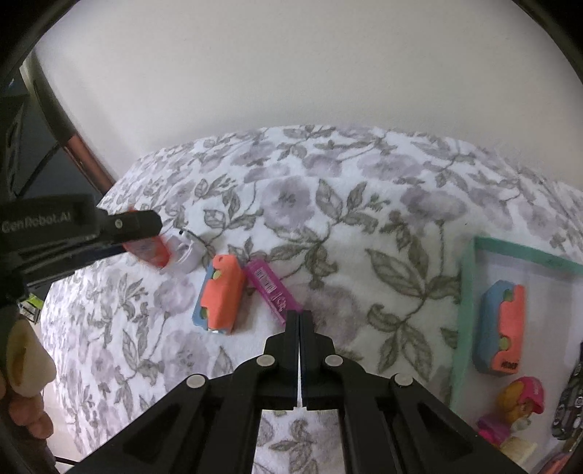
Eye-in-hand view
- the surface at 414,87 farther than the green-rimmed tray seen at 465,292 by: 9 cm.
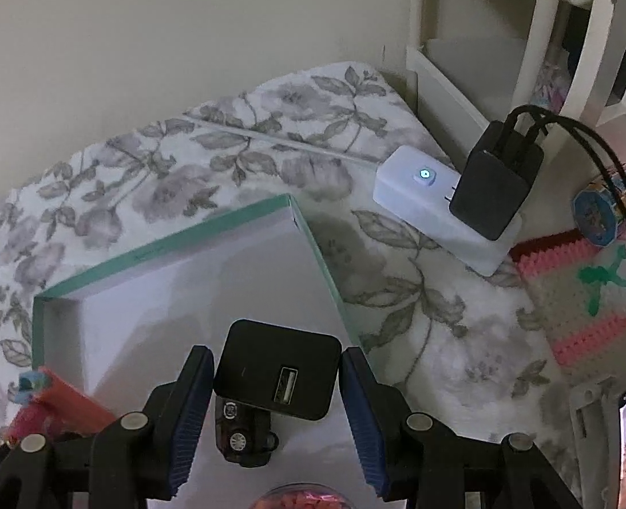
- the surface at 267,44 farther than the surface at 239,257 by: 10 cm.
